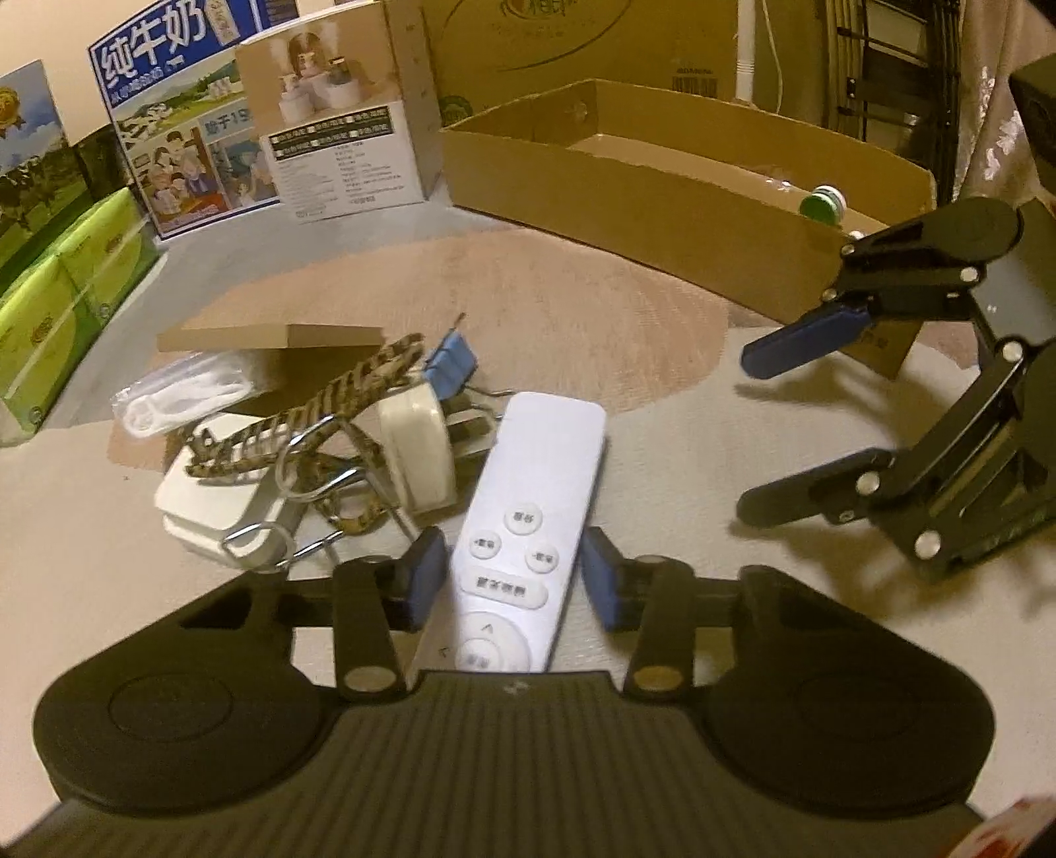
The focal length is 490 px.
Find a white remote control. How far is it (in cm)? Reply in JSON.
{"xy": [496, 612], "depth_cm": 13.9}
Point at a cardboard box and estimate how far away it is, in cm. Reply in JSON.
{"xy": [672, 183], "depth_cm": 22.5}
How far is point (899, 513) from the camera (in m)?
0.100
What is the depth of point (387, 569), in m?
0.105
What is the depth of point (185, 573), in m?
0.172
